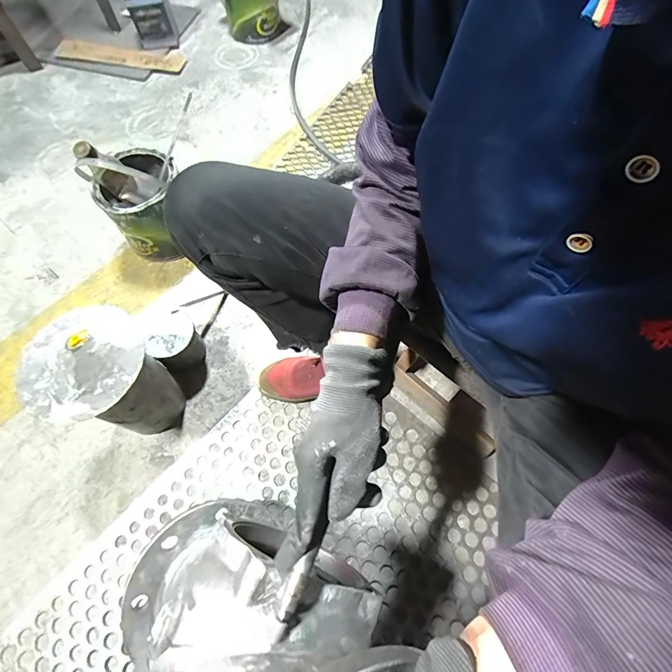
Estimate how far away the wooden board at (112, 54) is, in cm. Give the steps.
Edge pixels: (54, 50), (186, 63)
Real size ≈ 32.9 cm
Size in the image = √((186 - 54)² + (63 - 50)²) = 133 px
Focal length ≈ 370 px
Depth = focal length × real size / size in the image = 370 × 32.9 / 133 = 91.5 cm
